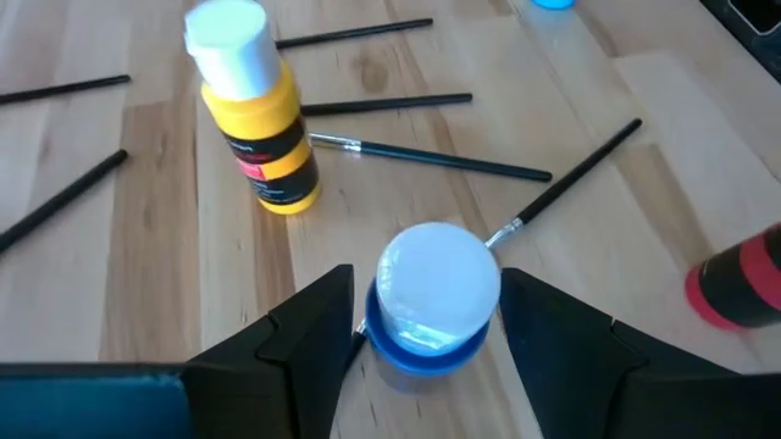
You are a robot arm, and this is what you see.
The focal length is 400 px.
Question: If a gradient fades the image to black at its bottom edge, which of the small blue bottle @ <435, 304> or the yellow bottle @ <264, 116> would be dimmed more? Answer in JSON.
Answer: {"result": "the small blue bottle"}

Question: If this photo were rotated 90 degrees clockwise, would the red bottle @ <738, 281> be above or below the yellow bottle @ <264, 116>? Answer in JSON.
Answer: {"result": "below"}

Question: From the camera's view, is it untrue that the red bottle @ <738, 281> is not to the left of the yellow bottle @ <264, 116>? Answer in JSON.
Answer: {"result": "no"}

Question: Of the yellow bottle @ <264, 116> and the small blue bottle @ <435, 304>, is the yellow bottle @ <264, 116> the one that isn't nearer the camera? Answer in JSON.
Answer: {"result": "yes"}

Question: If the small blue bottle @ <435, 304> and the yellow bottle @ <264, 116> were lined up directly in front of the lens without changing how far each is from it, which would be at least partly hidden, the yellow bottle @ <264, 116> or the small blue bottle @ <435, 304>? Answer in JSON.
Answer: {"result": "the yellow bottle"}

